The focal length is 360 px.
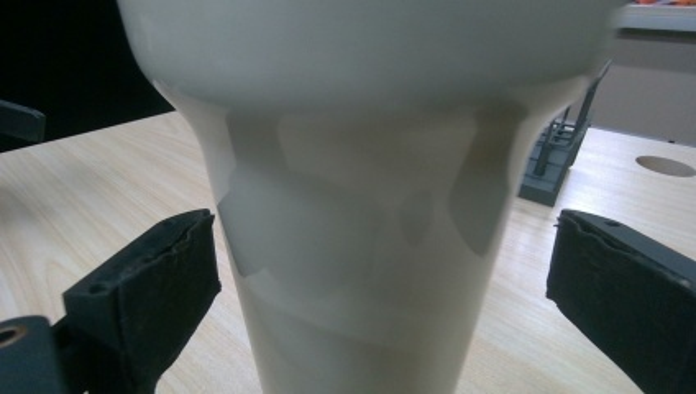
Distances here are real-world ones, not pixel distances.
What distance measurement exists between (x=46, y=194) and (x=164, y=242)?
0.32 meters

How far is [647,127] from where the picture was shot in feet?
4.47

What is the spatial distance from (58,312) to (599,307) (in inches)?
9.86

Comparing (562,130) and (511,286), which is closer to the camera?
(511,286)

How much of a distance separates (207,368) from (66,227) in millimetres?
180

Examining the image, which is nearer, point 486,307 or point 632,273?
point 632,273

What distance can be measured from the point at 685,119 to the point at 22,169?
1825mm

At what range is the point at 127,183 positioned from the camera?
1.048 ft

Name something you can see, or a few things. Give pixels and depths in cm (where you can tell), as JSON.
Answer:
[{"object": "basket", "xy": [554, 164], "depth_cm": 31.2}, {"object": "tumbler", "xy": [361, 204]}]

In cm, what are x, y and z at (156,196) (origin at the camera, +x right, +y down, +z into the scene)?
(-16.2, 0.0, 30.2)

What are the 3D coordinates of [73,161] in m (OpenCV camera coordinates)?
(-0.276, -0.035, 0.357)

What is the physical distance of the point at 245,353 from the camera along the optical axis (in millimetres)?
177

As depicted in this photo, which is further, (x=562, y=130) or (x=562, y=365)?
(x=562, y=130)

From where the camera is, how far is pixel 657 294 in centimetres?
6.3

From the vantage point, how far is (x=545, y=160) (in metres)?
0.31

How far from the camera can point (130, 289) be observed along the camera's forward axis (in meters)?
0.06

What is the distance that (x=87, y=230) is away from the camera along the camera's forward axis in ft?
0.85

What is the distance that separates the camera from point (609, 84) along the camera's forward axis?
4.524 feet
